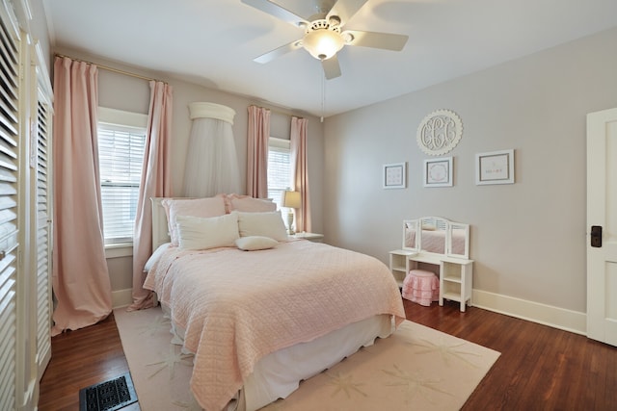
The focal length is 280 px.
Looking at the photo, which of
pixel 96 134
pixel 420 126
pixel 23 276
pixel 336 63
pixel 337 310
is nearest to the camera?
pixel 23 276

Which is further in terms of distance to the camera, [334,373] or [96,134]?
[96,134]

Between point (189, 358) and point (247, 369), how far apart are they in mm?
908

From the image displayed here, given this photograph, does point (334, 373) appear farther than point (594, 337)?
No

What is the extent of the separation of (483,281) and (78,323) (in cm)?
414

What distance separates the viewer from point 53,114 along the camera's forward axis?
2412mm

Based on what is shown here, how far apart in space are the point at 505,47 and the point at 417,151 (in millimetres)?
1360

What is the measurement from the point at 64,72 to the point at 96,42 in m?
0.43

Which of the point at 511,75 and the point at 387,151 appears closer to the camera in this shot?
the point at 511,75

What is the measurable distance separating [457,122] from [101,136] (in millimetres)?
3971

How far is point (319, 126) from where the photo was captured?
489cm

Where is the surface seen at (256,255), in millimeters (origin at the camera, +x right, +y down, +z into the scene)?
(-441, 429, 2383)

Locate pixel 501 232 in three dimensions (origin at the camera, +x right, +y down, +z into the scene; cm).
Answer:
(207, 29, 299)

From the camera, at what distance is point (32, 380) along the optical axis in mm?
1450

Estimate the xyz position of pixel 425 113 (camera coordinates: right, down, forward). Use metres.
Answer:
(1.50, -1.18, 3.56)

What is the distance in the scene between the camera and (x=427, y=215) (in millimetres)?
3586

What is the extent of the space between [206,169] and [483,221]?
329 centimetres

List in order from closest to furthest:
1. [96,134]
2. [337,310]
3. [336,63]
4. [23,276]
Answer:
[23,276], [337,310], [336,63], [96,134]

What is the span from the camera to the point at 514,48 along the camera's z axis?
266 centimetres

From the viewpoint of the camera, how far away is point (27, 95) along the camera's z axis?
4.24 ft

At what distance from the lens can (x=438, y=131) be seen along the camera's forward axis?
136 inches

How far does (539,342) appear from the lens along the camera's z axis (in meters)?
2.37

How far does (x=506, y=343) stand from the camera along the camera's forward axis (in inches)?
92.6
